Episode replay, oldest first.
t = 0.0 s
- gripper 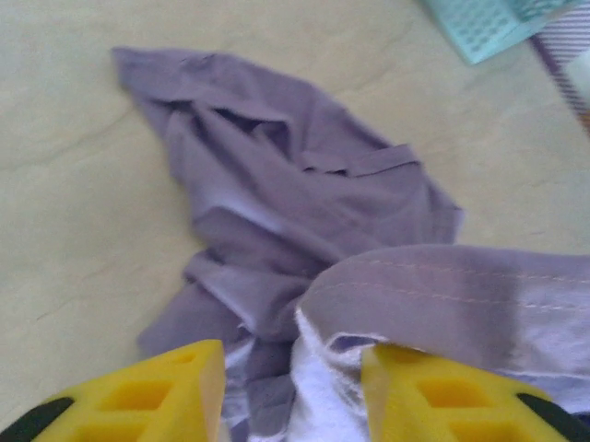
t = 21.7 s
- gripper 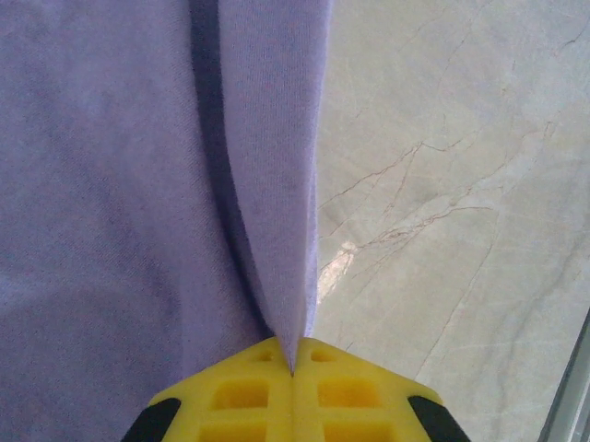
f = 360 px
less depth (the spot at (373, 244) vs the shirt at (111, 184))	The shirt at (111, 184)
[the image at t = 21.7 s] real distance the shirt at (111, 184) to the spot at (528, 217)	216 millimeters
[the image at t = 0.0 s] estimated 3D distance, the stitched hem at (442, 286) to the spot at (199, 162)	242 millimeters
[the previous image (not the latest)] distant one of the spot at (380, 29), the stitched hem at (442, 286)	The spot at (380, 29)
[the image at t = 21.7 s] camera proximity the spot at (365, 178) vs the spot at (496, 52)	The spot at (365, 178)
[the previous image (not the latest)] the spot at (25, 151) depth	293 millimeters
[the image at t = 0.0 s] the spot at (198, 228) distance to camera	300 millimeters
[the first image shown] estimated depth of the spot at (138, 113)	335 millimeters
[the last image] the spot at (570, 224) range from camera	225 millimeters
